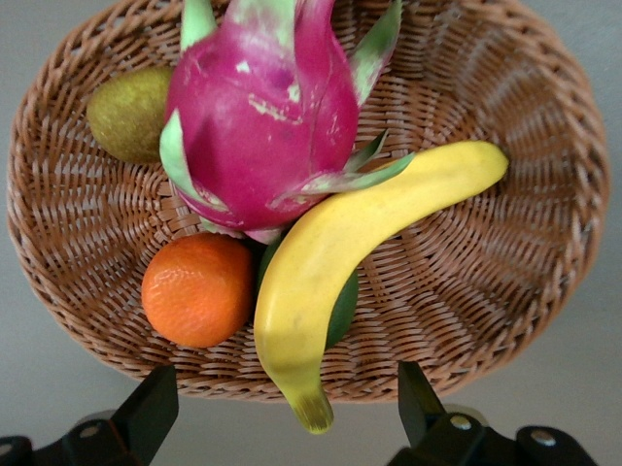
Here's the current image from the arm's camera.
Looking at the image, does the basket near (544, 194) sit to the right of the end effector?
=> Yes.
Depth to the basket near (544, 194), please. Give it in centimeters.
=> Around 20.5 centimetres.
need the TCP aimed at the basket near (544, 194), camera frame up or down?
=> Nudge it up.
